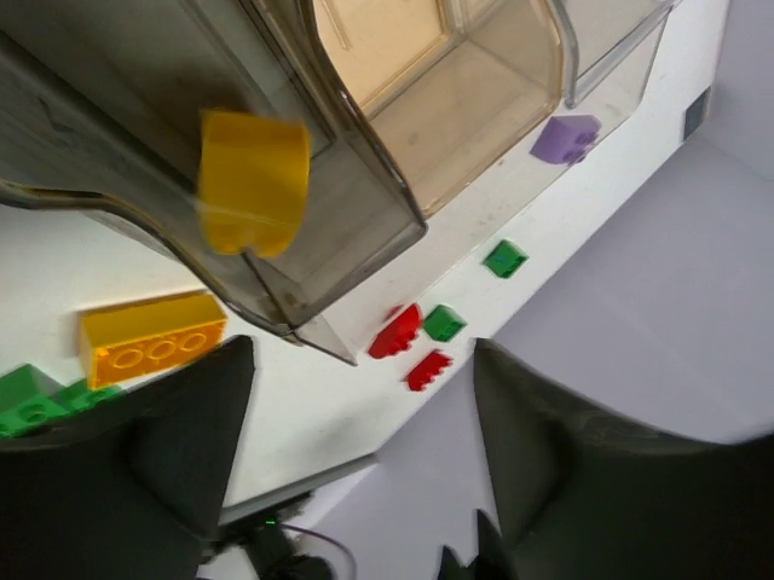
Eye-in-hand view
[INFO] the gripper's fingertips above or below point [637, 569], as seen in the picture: above
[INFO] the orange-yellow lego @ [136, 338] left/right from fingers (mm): left by 106
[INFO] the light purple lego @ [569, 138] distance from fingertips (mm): 286
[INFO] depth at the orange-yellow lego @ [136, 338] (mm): 217
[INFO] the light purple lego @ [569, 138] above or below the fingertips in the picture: above
